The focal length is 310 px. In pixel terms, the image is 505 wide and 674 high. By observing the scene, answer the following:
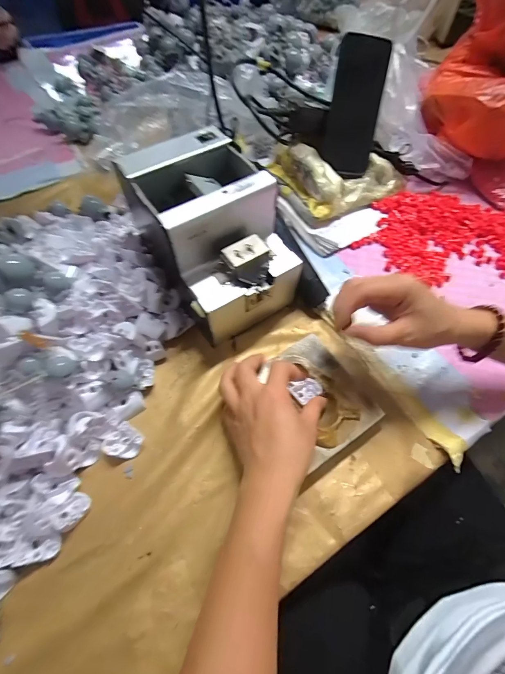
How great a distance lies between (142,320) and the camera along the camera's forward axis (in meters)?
0.353

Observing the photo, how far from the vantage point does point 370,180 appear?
502 millimetres

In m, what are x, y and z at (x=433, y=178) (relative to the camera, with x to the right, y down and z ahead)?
(0.313, -0.274, 0.544)

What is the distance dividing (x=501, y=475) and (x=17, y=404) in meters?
1.322

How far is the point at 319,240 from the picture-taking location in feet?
1.495

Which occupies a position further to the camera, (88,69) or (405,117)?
(88,69)

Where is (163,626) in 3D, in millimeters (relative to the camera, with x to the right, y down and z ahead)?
(-72, 233, 253)

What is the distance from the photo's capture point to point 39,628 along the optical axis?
0.257m

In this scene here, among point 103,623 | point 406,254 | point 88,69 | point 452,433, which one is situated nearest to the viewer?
point 103,623

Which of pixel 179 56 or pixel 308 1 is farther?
pixel 308 1

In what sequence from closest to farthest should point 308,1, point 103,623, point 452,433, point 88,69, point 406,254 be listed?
point 103,623 < point 452,433 < point 406,254 < point 88,69 < point 308,1

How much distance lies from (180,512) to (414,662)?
0.761ft

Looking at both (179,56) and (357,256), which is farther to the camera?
(179,56)

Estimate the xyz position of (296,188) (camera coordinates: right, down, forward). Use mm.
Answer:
(68, -228, 484)

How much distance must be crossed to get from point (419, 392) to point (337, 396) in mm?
105

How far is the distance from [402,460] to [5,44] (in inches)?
53.96

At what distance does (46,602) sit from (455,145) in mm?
750

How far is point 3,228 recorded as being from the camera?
1.373 feet

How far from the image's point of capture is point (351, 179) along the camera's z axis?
1.624ft

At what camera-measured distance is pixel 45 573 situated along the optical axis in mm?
272

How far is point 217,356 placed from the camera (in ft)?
1.213

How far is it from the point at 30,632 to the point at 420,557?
1.299 ft

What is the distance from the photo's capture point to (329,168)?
46.6cm
